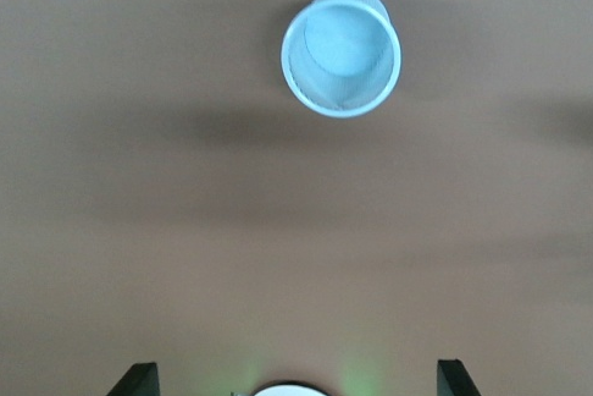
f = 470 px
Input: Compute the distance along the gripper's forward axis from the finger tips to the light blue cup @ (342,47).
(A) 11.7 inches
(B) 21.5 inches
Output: A
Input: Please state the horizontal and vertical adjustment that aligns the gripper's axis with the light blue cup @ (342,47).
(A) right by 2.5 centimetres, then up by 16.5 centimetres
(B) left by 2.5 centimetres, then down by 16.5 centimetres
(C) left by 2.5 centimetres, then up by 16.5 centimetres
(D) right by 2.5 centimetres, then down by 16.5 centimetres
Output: A
